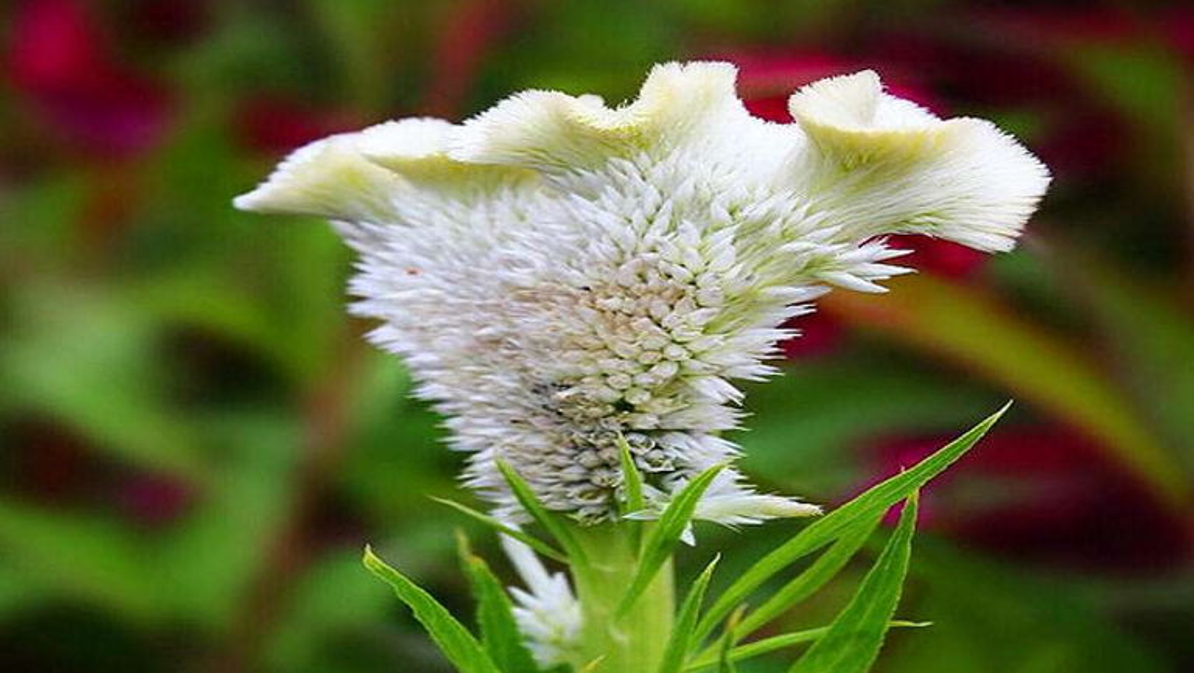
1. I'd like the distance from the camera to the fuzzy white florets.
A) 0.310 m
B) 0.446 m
A
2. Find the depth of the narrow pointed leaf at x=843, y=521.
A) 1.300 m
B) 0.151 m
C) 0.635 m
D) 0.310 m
D
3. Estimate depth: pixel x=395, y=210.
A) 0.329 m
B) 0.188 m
A
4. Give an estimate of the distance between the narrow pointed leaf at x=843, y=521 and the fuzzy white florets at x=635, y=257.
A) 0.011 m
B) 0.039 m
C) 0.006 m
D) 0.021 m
B
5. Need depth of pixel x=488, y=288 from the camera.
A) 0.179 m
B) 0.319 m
B
